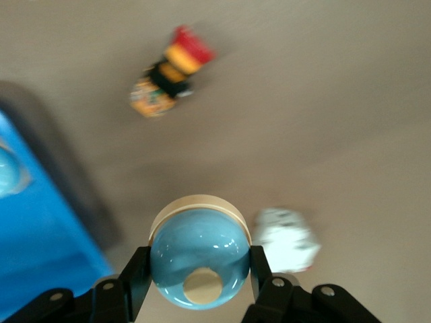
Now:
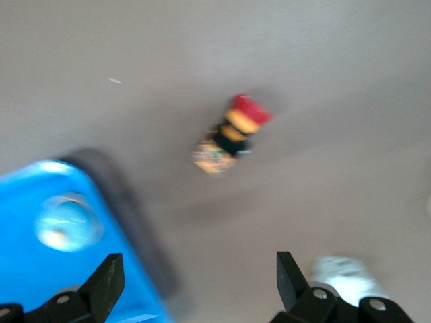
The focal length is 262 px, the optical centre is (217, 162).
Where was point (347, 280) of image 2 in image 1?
[284, 229]
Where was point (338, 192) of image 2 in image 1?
[282, 144]
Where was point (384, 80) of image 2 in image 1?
[335, 25]
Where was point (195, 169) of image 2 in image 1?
[131, 112]
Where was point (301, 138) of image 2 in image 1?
[247, 83]
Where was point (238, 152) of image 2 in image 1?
[178, 95]
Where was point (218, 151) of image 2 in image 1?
[154, 91]
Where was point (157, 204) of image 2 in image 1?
[92, 150]
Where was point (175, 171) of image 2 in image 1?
[110, 114]
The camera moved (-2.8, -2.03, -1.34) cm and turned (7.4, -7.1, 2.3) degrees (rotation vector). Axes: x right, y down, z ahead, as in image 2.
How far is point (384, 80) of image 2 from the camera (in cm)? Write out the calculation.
Match in image 1: (335, 25)
Lens distortion: small
With the camera's turn undone = (335, 25) rotated by (-7.4, 7.1, -2.3) degrees = (363, 53)
Shift in y = 53 - 80 = -27 px
Pixels from centre = 53 - 162 = -109 px
Depth = (focal length · move down - pixels from centre · move ahead) / shift = (262 · (-2.03) - (-109) · (-1.34)) / (-27) = (-531.86 - 146.06) / (-27) = -677.92 / (-27) = 25.1 cm
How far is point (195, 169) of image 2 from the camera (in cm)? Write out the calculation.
Match in image 1: (131, 112)
Lens distortion: small
With the camera's turn undone = (131, 112) rotated by (-7.4, 7.1, -2.3) degrees = (166, 150)
Shift in x = 166 - 195 = -29 px
Pixels from centre = 166 - 217 = -51 px
Depth = (focal length · move right - pixels from centre · move ahead) / shift = (262 · (-2.8) - (-51) · (-1.34)) / (-29) = (-733.6 - 68.34) / (-29) = -801.94 / (-29) = 27.7 cm
